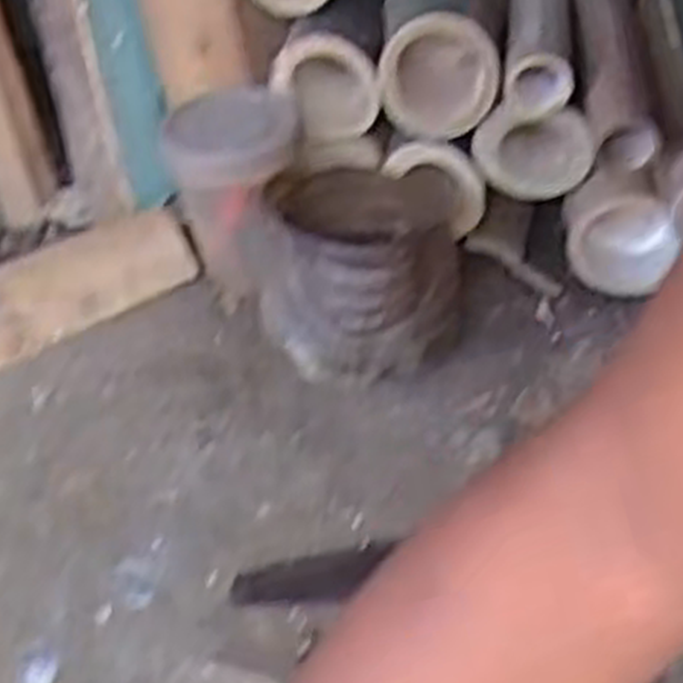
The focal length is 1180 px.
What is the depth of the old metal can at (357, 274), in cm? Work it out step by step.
Opposite edges: (357, 170), (357, 382)
True size ≈ 16.0 cm
Apparent size = 382 - 170 = 212 px
Distance = focal length × true size / apparent size = 1180 × 16.0 / 212 = 89.1 cm
